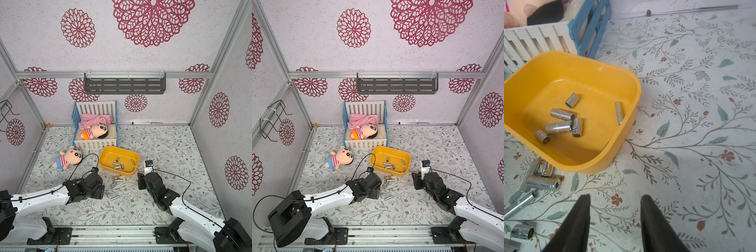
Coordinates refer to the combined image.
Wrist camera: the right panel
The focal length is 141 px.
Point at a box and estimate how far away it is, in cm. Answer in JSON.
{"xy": [567, 72], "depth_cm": 30.9}
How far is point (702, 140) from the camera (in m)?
0.212
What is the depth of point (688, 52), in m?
0.312
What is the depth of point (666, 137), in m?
0.224
